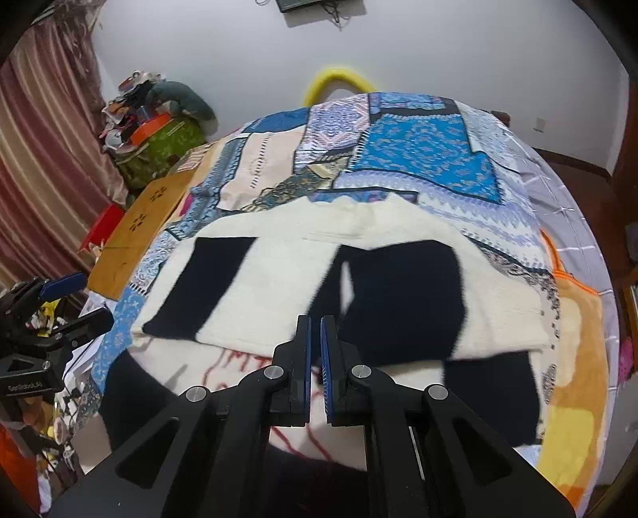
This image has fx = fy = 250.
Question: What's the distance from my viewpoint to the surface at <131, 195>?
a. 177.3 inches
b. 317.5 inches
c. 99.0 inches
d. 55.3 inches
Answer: d. 55.3 inches

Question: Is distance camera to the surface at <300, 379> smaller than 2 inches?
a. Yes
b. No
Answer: b. No

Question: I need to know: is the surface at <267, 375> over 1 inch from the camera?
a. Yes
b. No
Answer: a. Yes

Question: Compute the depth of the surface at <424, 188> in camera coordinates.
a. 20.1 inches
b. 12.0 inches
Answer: b. 12.0 inches

